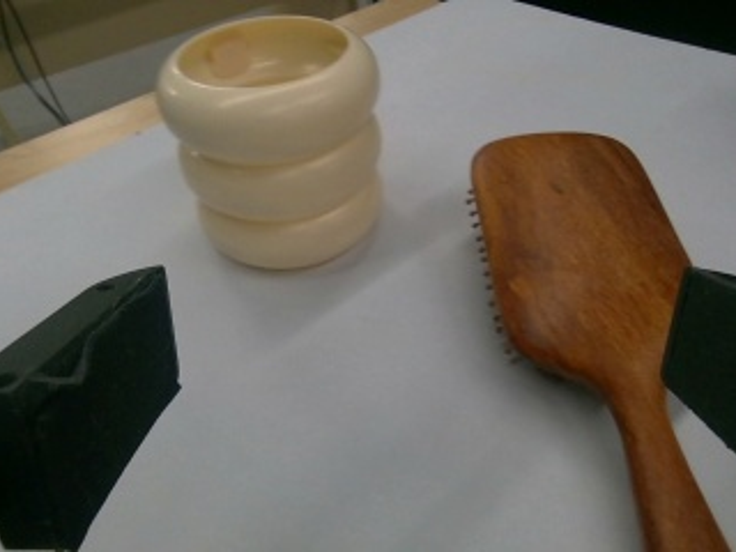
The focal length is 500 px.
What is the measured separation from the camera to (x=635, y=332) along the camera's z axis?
7.11 inches

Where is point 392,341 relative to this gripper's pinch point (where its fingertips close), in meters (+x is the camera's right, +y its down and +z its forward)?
(0.001, 0.024, 0.116)

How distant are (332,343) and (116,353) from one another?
15.9cm

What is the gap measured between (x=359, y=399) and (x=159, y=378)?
0.439ft

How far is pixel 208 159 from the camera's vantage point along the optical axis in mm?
225

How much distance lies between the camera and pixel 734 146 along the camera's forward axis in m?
0.32

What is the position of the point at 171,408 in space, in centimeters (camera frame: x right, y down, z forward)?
(-8.4, 5.6, 21.1)

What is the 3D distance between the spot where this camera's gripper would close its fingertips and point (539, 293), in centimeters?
10.1

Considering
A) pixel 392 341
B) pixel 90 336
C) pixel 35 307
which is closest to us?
pixel 90 336

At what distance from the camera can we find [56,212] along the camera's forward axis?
30.7 cm

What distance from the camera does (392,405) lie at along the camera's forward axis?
20.6cm

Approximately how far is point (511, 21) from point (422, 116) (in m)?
0.19

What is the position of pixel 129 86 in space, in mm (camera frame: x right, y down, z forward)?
(-672, -536, 1390)

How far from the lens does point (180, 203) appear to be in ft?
1.00

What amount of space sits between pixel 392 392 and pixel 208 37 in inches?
7.42

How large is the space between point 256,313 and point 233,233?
42 millimetres

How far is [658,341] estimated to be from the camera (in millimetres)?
177

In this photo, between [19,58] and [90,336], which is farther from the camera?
[19,58]

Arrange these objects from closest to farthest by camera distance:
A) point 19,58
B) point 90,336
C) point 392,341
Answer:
point 90,336, point 392,341, point 19,58

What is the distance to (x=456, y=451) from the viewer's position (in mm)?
192

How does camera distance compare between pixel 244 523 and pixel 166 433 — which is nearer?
pixel 244 523

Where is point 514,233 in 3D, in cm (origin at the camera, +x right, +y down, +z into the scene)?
(6.2, -1.8, 21.3)

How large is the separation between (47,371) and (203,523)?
0.467 feet

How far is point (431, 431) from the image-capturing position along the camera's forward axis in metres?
0.20

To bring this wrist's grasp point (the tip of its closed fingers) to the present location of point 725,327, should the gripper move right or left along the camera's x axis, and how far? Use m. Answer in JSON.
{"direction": "right", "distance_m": 0.048}

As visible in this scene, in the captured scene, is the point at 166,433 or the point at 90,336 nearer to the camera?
the point at 90,336

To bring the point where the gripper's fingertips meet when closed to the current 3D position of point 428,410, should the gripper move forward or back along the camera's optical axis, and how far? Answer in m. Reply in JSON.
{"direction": "forward", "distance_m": 0.091}
